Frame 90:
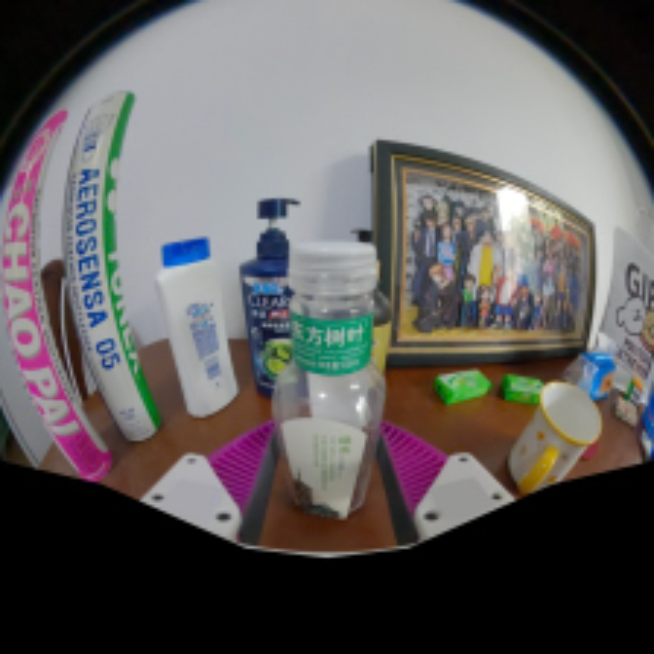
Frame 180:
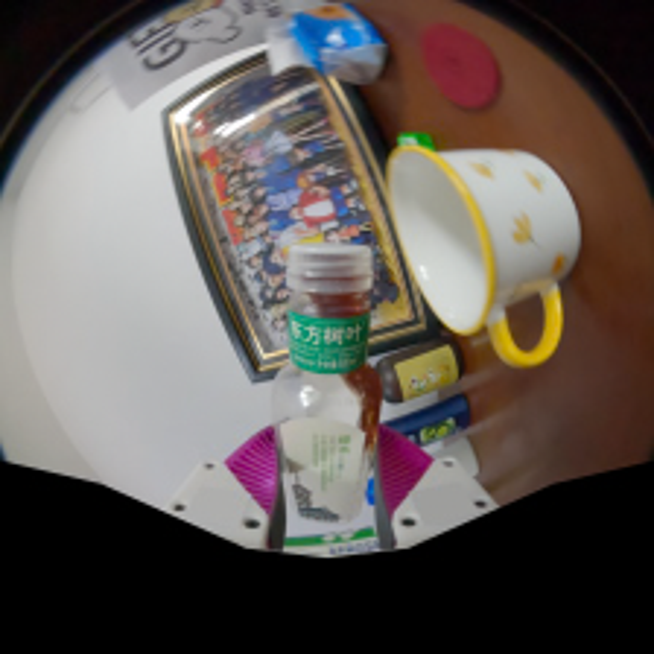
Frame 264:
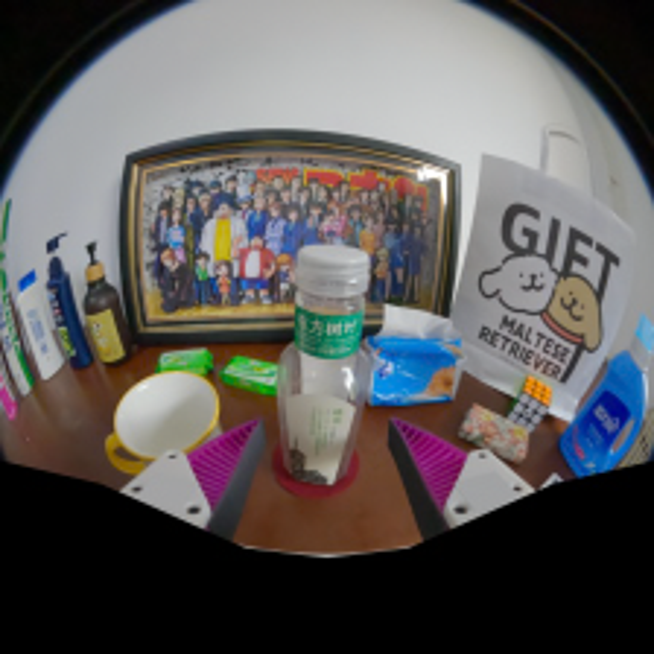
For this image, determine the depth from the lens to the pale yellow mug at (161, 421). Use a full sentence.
Along the camera's viewing axis, the pale yellow mug at (161, 421) is 7.3 inches out.

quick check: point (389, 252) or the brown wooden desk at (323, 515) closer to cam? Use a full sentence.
Comparing how far point (389, 252) and the brown wooden desk at (323, 515) are from the camera, the nearer is the brown wooden desk at (323, 515).

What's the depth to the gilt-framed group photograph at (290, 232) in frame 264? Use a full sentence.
From where the picture was taken, the gilt-framed group photograph at (290, 232) in frame 264 is about 14.5 inches away.

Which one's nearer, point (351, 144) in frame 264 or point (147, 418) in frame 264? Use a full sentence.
Comparing point (351, 144) in frame 264 and point (147, 418) in frame 264, the smaller distance from the camera belongs to point (147, 418) in frame 264.

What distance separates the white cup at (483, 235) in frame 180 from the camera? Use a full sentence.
Looking through the camera, the white cup at (483, 235) in frame 180 is about 2.9 inches away.

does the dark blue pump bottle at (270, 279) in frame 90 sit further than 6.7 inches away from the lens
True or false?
True

